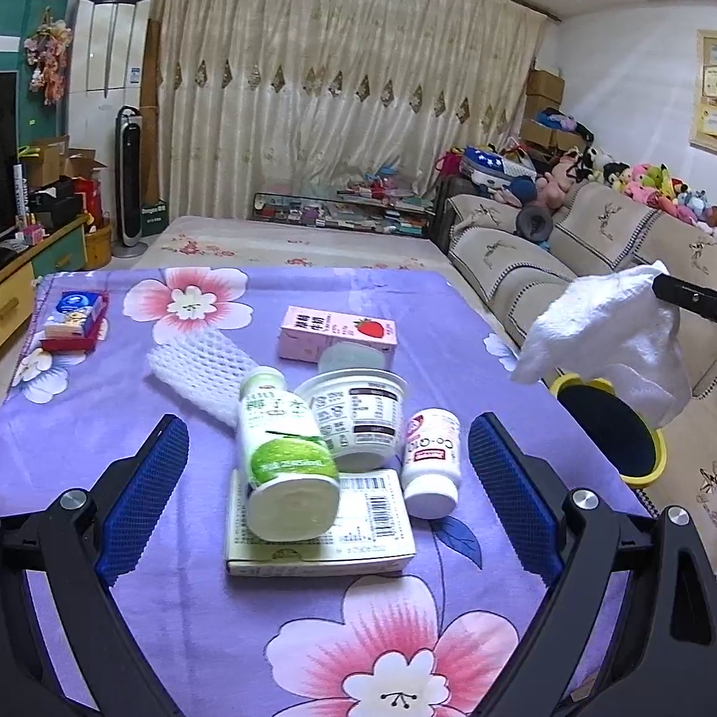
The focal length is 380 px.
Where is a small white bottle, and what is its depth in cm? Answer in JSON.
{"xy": [432, 458], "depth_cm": 25.9}
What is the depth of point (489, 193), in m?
2.202
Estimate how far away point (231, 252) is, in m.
2.019
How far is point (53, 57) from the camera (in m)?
1.414
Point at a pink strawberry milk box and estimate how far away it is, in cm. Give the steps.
Pixel: (308, 332)
Edges: (280, 331), (395, 347)
Apparent size = √((395 − 280)² + (347 − 331)²) = 116 px
Real size ≈ 12.1 cm
Depth = focal length × real size ÷ apparent size = 380 × 12.1 ÷ 116 = 39.6 cm
